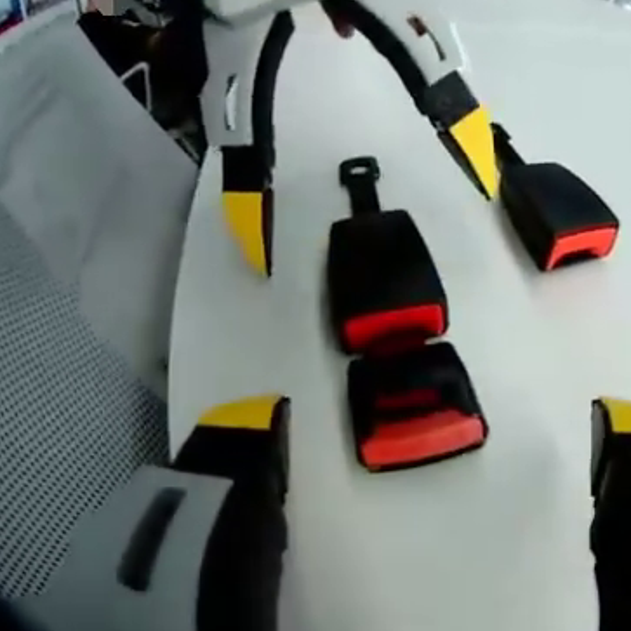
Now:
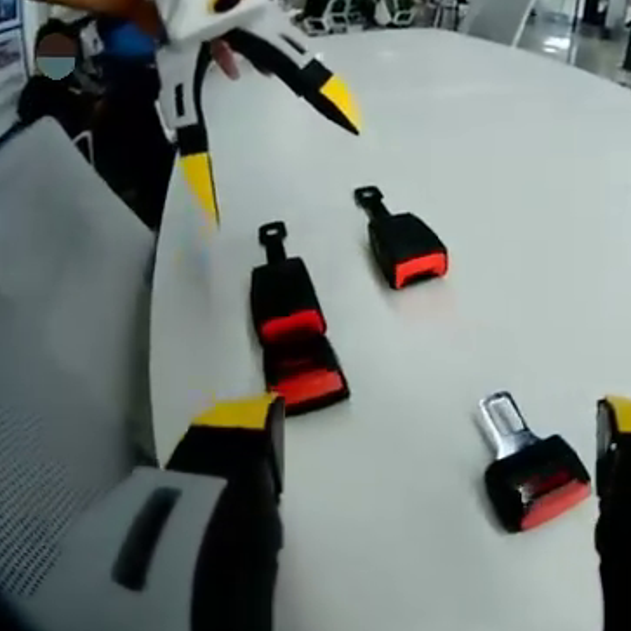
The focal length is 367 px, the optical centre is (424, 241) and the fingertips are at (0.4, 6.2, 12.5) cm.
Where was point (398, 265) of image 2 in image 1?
[557, 239]
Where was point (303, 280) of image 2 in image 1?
[414, 247]
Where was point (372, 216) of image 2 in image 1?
[504, 163]
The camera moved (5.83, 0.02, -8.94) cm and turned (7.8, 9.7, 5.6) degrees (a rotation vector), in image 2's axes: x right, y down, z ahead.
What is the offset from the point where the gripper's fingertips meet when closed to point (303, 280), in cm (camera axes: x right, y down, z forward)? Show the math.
Same point in image 1: (414, 247)
Lens distortion: too large to triangulate
Depth ≈ 26.3 cm
Right of the camera ≈ -9.0 cm
Down from the camera ≈ 2.9 cm
Offset = (right, down, depth) - fingertips = (-9.0, 2.9, 26.3) - (0.4, 6.2, 12.5) = (-9.4, -3.3, 13.8) cm
Would the fingertips close on that exact spot? no
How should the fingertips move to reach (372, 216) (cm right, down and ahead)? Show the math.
Same point in image 1: (504, 163)
Lens distortion: small
With the camera's turn undone = (504, 163) rotated by (-7.8, -9.7, -5.6) degrees = (434, 211)
Parallax in x = 434 - 372 = 62 px
Pixels from centre = 434 - 424 = 10 px
Depth = (focal length × move right - pixels from centre × move ahead) / parallax = (367 × 5.83 - 10 × (-8.94)) / 62 = (2139.61 - (-89.4)) / 62 = 2229.01 / 62 = 36.0 cm
Right of the camera = (x - centre x) × depth / focal length = (372 - 424) × 36.0 / 367 = -5.1 cm
Down from the camera = (y - centre y) × depth / focal length = (216 - 241) × 36.0 / 367 = -2.5 cm
Offset = (right, down, depth) - fingertips = (-5.1, -2.5, 36.0) - (0.4, 6.2, 12.5) = (-5.5, -8.7, 23.5) cm
Would the fingertips close on that exact spot? no
